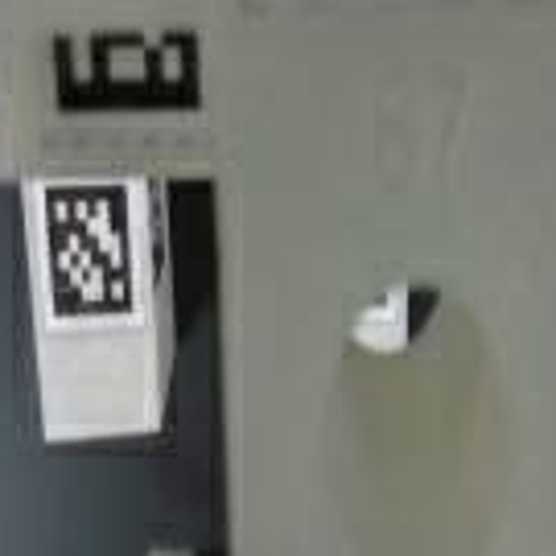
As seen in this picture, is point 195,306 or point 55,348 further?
point 195,306

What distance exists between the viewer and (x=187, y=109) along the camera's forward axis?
3.49 inches

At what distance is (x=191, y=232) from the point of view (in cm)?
20.6

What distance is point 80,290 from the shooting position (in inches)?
6.74

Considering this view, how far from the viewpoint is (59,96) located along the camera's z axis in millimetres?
90

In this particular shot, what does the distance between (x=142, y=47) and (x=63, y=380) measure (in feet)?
0.329

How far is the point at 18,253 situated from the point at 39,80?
131 mm

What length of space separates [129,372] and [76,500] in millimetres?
65

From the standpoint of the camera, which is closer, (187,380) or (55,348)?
(55,348)

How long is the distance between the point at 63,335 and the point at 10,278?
4.9 cm

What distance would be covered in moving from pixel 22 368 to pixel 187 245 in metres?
0.059

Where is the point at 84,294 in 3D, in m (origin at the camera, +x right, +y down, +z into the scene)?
(-0.049, 0.002, 0.171)

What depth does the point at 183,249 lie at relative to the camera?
0.679 feet

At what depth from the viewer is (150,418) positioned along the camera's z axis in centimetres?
17.7

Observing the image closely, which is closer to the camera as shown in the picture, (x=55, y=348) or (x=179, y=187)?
(x=55, y=348)

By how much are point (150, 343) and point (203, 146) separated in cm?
9.0

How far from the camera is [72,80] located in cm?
8.9

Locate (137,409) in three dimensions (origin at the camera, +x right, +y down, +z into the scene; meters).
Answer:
(-0.036, 0.019, 0.177)

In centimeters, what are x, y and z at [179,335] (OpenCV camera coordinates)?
(-3.1, 1.0, 21.3)

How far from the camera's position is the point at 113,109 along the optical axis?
0.089 meters

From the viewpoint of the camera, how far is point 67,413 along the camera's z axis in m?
0.177
